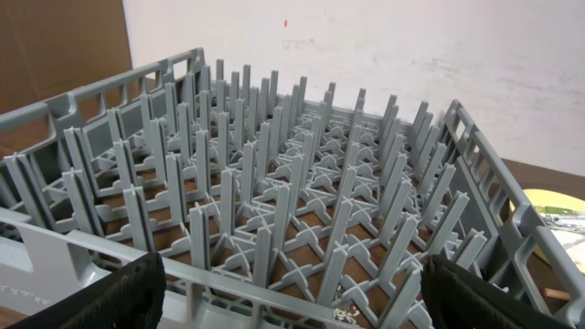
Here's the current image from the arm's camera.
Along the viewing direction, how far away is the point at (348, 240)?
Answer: About 31.2 centimeters
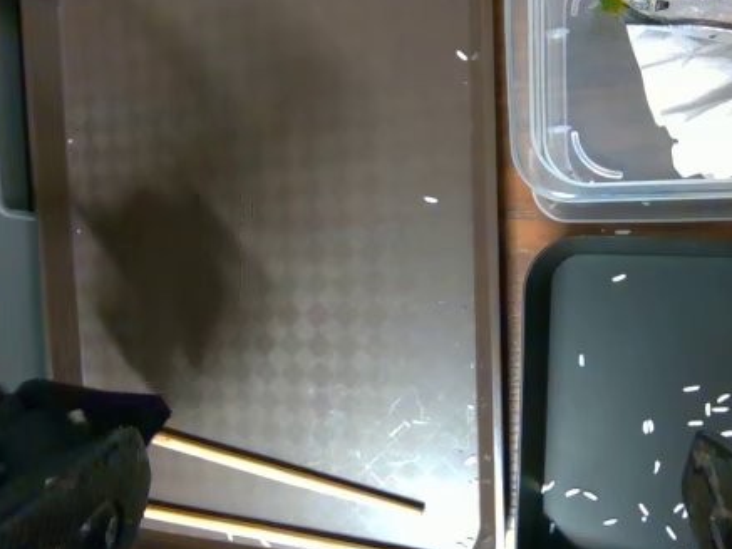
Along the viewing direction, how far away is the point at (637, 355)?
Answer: About 25.3 centimeters
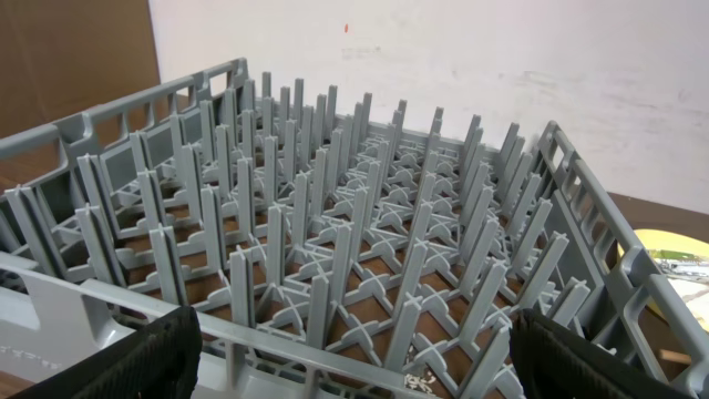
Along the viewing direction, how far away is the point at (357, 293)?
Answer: About 30.2 centimeters
